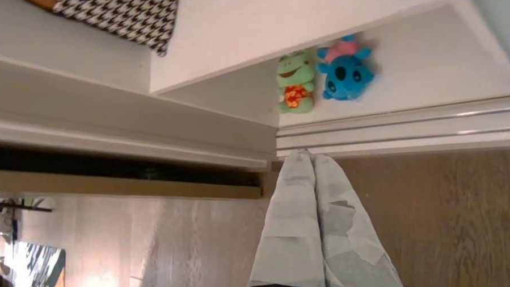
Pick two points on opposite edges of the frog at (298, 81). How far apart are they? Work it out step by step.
Real size: about 10.6 cm
Edge pixels: (277, 81), (313, 81)
Apparent size = 313 - 277 = 36 px
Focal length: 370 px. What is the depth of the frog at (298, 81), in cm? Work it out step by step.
Distance from the camera = focal length * real size / apparent size = 370 * 10.6 / 36 = 108.9 cm
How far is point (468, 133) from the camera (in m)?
0.815
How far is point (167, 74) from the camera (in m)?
0.757
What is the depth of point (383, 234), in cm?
100.1
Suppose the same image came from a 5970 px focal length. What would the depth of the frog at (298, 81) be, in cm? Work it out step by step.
Distance from the camera = focal length * real size / apparent size = 5970 * 10.6 / 36 = 1757.8 cm
